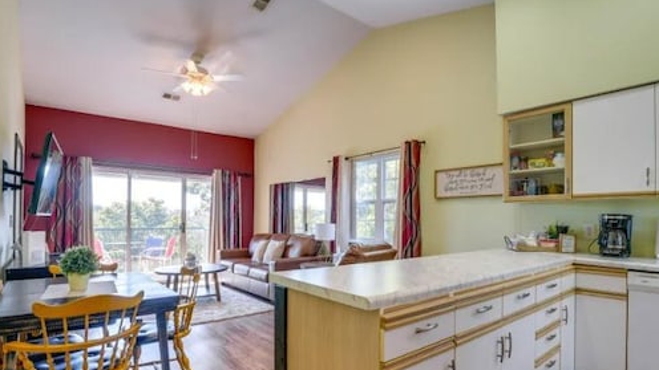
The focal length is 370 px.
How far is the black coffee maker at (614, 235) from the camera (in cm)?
286.3
